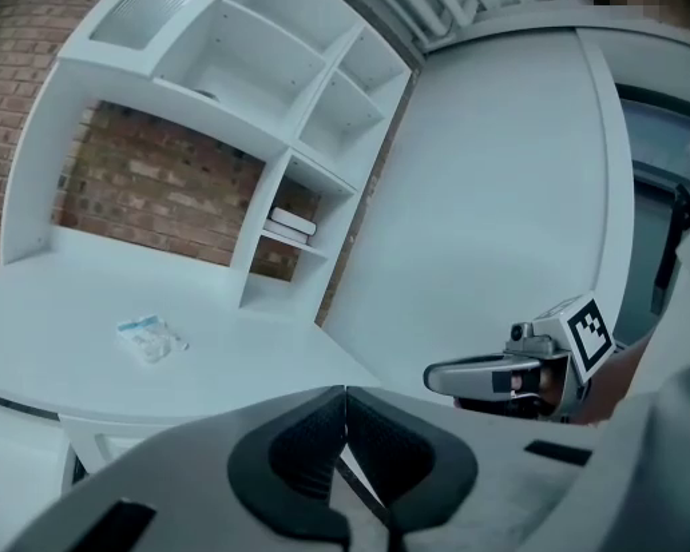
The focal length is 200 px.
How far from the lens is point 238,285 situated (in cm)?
54.5

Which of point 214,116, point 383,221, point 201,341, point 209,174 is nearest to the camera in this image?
point 201,341

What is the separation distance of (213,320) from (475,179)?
106.3 cm

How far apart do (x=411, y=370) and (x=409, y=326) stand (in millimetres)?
185

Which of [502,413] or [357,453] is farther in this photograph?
[502,413]

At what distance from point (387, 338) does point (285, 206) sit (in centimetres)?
73.8

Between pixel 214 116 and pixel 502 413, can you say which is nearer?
pixel 502 413

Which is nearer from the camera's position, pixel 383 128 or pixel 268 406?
pixel 268 406

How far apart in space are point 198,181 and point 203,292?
1.352ft

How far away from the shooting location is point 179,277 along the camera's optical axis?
0.595 metres

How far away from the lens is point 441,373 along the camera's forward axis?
0.161 meters

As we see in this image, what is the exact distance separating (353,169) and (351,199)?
142 millimetres

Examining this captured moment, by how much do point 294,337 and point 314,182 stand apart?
0.547 meters

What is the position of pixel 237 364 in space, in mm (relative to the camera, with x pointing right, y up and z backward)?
(-207, -167, -341)

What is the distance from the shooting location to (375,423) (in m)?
0.075

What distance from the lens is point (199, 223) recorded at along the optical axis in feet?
2.179

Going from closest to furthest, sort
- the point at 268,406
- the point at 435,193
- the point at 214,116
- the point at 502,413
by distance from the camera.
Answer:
the point at 268,406 < the point at 502,413 < the point at 214,116 < the point at 435,193

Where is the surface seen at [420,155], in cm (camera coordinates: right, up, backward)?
(39.5, 63.9, -95.7)

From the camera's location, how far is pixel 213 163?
2.065ft

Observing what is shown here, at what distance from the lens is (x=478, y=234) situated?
2.296 feet

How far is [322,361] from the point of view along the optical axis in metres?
0.481

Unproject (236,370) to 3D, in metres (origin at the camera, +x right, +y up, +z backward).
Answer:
(-0.200, -0.172, -0.321)

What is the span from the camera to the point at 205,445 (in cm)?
4.1
